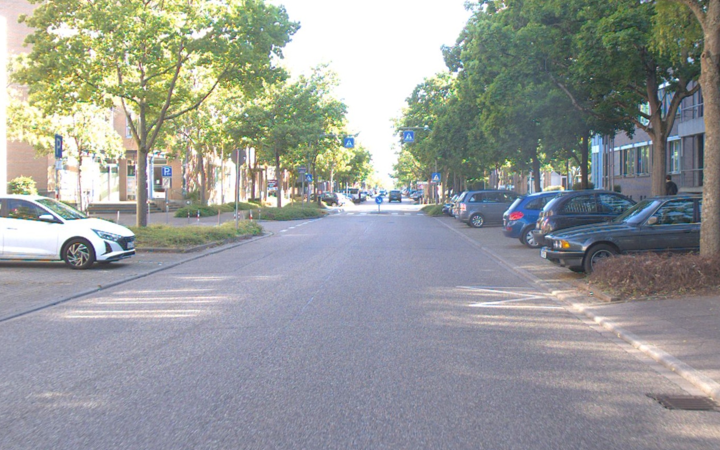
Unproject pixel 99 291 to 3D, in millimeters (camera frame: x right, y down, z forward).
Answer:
(-4339, 1050, 14436)

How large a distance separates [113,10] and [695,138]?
37.8 metres

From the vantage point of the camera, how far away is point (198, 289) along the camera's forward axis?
46.4 ft

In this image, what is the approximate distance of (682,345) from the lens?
27.5ft

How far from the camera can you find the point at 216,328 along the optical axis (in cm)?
979

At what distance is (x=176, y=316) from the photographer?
1084cm

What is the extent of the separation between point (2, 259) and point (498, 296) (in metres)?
10.6

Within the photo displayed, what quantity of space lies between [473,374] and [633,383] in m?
1.34

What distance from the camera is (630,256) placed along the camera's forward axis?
12.8 meters

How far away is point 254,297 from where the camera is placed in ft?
41.4

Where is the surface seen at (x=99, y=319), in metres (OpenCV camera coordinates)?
(-3.32, 1.14, 11.03)

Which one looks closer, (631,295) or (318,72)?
(631,295)

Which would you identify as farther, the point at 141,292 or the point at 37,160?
the point at 37,160

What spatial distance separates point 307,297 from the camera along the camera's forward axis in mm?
12510

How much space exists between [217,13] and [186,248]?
245 inches

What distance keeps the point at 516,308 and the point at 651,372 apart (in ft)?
13.5

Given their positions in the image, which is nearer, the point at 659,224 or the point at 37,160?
the point at 659,224

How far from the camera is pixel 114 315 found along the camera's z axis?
11281 millimetres

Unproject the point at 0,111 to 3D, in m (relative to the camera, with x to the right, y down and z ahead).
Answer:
(-14.55, -4.42, 34.98)

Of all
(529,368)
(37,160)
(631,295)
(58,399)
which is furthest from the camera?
(37,160)

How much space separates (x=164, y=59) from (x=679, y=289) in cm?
1568

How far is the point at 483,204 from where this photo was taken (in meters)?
37.3

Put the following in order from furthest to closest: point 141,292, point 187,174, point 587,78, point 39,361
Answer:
point 187,174 > point 587,78 > point 141,292 > point 39,361
